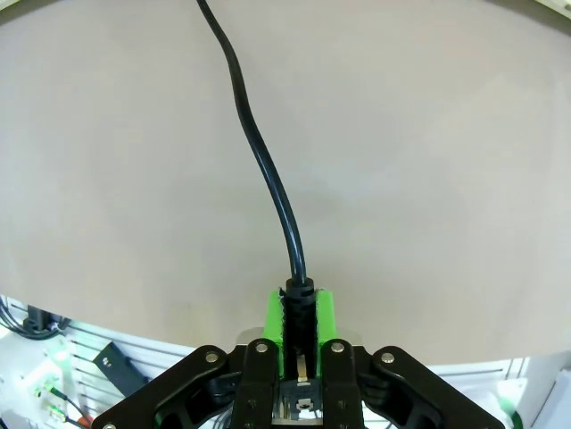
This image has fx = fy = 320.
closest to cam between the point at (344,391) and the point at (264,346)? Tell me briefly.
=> The nearer one is the point at (344,391).
